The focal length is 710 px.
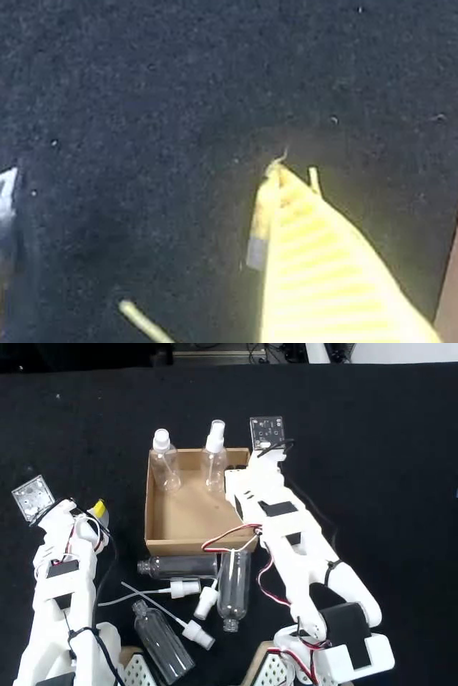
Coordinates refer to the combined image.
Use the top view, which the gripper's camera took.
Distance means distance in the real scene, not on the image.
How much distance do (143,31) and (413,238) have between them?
0.278ft

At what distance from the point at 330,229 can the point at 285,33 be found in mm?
89

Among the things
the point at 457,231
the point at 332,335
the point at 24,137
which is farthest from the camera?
the point at 457,231

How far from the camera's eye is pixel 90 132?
16.9cm

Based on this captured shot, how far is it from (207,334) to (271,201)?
50 mm

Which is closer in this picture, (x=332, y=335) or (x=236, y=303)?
(x=332, y=335)

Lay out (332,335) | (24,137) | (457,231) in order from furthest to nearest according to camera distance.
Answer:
(457,231)
(24,137)
(332,335)

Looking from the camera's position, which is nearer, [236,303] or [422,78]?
[236,303]

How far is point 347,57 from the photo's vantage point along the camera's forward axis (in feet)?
0.65

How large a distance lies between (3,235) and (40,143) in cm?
4.8

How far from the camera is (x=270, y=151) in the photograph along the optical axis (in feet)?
0.60

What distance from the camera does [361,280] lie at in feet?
0.35

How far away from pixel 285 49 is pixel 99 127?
0.185 feet

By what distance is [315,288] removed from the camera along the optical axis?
0.349 ft

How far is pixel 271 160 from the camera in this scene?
18.3 cm

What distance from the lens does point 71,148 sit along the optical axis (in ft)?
0.55

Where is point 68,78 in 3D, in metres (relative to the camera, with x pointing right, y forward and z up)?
(-0.039, 0.170, 0.022)

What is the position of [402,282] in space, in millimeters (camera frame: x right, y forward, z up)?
(41, 187, -26)

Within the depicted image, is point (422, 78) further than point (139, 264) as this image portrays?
Yes

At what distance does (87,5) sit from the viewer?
0.18 metres

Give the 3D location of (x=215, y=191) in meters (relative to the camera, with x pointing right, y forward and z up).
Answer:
(-0.003, 0.176, -0.005)

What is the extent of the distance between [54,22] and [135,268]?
6.4cm

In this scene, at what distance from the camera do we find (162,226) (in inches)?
6.65
